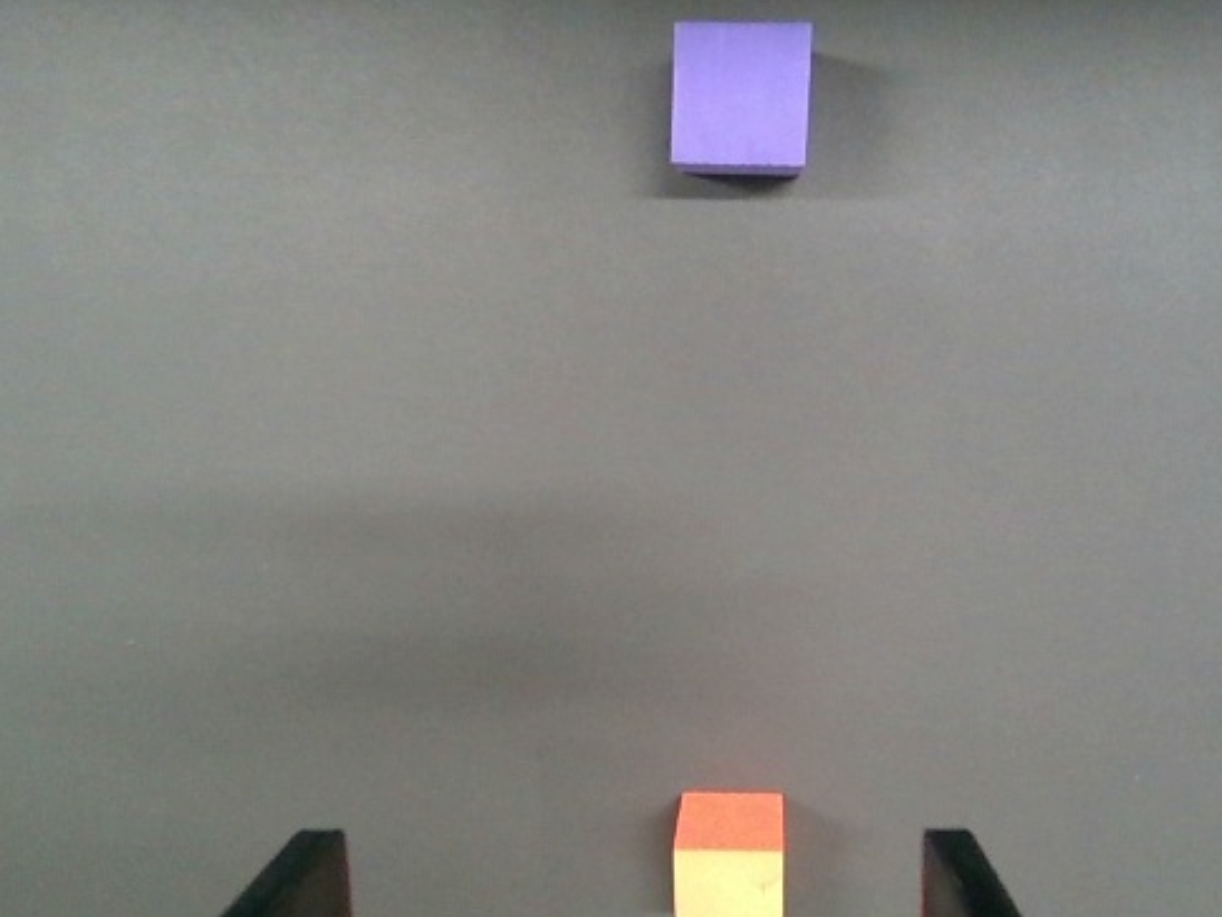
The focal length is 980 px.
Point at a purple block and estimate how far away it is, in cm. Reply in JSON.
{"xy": [743, 97], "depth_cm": 43.4}
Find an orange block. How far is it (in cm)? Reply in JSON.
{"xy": [725, 870], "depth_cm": 53.5}
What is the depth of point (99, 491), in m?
0.574
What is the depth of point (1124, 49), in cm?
46.8
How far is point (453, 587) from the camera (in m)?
0.570
